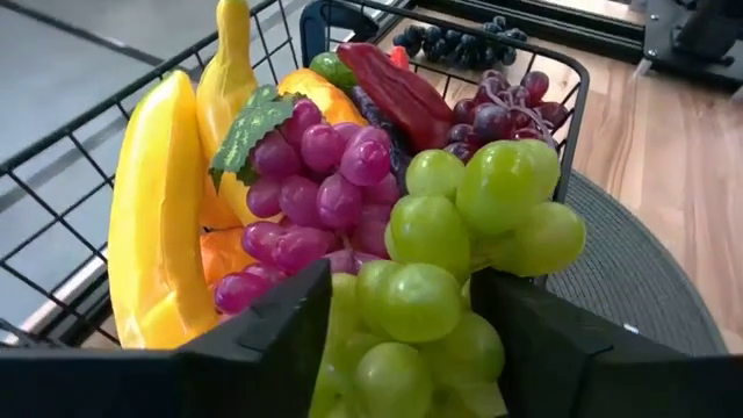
Which horizontal and vertical shift centers the end effector on the red pepper seen at 409,100? right by 0.4 inches, then up by 1.6 inches
fingers to the basket seen at 67,318 how far 9.6 inches
How far forward is the red pepper seen at 409,100, measured from the fingertips along where the gripper points? 5.2 inches
